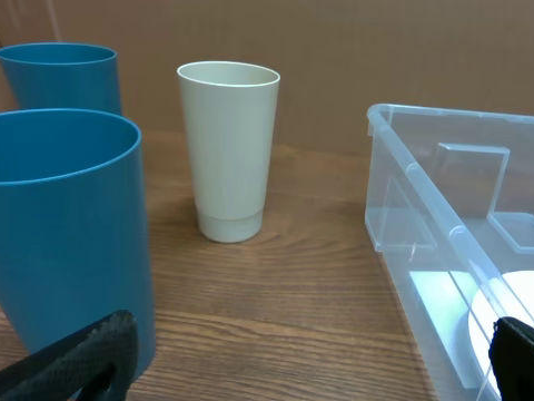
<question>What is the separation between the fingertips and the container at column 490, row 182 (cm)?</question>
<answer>about 41.1 centimetres</answer>
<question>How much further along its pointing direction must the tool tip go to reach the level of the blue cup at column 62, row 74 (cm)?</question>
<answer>about 23.5 centimetres</answer>
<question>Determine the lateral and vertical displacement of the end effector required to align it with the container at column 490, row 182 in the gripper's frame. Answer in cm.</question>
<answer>right: 21.2 centimetres and down: 10.1 centimetres</answer>
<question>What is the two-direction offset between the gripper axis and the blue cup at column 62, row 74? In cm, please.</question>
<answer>left: 20.6 centimetres and up: 3.7 centimetres</answer>
